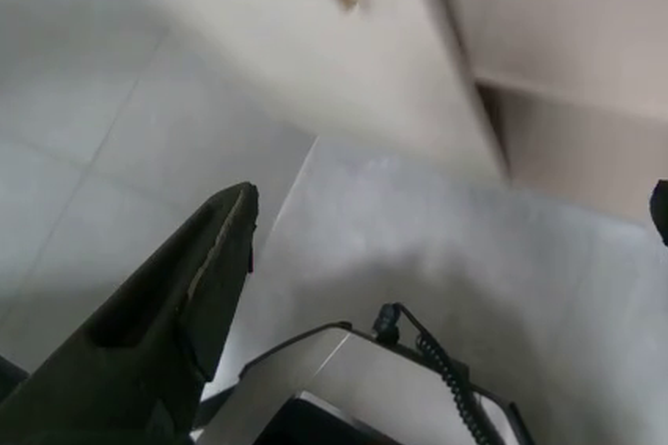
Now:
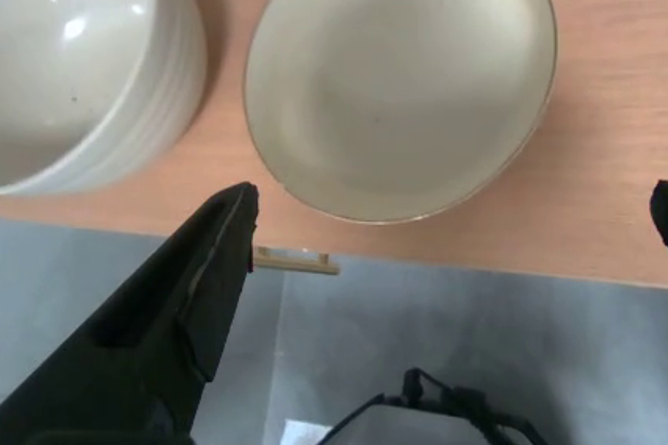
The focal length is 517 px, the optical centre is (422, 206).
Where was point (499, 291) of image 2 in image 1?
[519, 258]
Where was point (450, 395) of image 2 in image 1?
[429, 344]
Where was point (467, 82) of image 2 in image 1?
out of view
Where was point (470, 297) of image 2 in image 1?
[485, 256]
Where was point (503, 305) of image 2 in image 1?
[520, 275]
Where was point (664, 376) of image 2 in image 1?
out of view
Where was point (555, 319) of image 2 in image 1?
[576, 307]
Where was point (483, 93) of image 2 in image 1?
out of view
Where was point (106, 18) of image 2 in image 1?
out of view
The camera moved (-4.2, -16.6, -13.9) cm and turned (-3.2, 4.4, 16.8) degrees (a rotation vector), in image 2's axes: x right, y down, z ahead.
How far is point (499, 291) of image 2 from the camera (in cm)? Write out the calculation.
Match in image 1: (519, 258)
Lens distortion: small
Without the rotation = (519, 258) rotated by (3.2, -4.4, -16.8) degrees = (485, 205)
Shift in y = 205 - 291 = -86 px
Pixels from centre = 205 - 206 = -1 px
Depth = (focal length * move down - pixels from centre * move ahead) / shift = (517 * (-16.6) - (-1) * (-13.9)) / (-86) = (-8582.2 - 13.9) / (-86) = -8596.1 / (-86) = 100.0 cm
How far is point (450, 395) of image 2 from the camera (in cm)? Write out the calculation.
Match in image 1: (429, 344)
Lens distortion: small
Without the rotation = (429, 344) rotated by (3.2, -4.4, -16.8) degrees = (425, 312)
Shift in y = 312 - 395 = -83 px
Pixels from centre = 312 - 206 = 106 px
Depth = (focal length * move down - pixels from centre * move ahead) / shift = (517 * (-16.6) - 106 * (-13.9)) / (-83) = (-8582.2 - (-1473.4)) / (-83) = -7108.8 / (-83) = 85.6 cm
